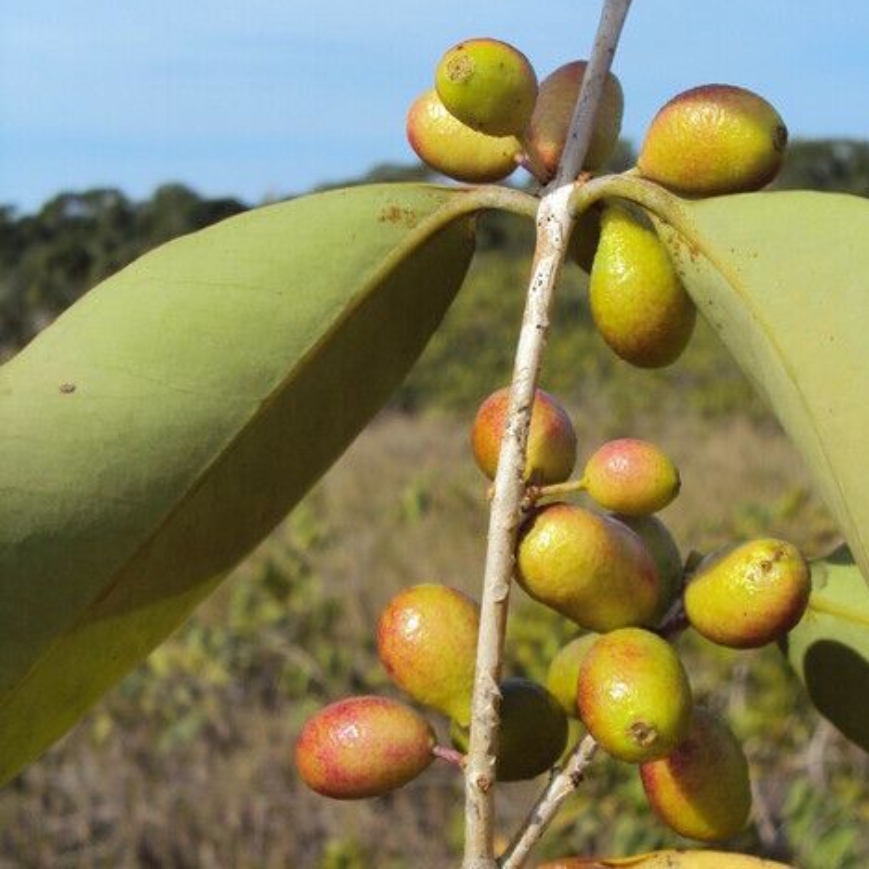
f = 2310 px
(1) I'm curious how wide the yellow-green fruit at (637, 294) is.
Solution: 11 mm
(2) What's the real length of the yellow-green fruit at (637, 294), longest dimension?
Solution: 19 mm
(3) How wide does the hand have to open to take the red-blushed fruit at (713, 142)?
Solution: 13 mm
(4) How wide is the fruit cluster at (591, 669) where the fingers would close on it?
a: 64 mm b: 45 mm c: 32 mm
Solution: a
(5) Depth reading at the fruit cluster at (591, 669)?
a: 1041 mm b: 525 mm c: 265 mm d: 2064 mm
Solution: c
